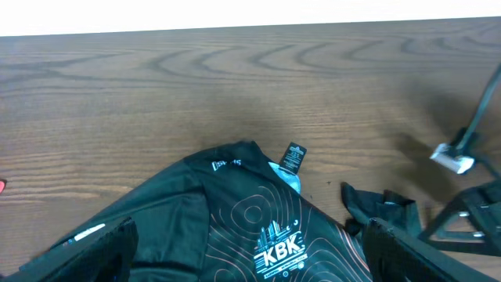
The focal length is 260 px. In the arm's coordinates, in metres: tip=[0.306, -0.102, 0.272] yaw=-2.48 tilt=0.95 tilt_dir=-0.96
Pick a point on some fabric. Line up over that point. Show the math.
Fabric: at (230, 228)
Going straight down, the gripper lands at: (235, 264)
Offset right in the picture ≈ -0.008 m
Offset up in the picture ≈ 0.047 m
Picture right, in the arm's axes = (cos(yaw), sin(yaw)) = (cos(-2.48), sin(-2.48)) = (-0.789, -0.614)
Picture up, in the arm's axes = (-sin(yaw), cos(yaw)) = (0.614, -0.789)
Move = offset right × picture right + offset up × picture up = -0.008 × (-0.789, -0.614) + 0.047 × (0.614, -0.789) = (0.035, -0.032) m
Target = tip + move = (0.306, -0.102) + (0.035, -0.032) = (0.341, -0.134) m
Length of the move = √(0.035² + (-0.032)²) = 0.047 m
Lined up to begin with (within 0.02 m)? 0.047 ≥ 0.02, so no
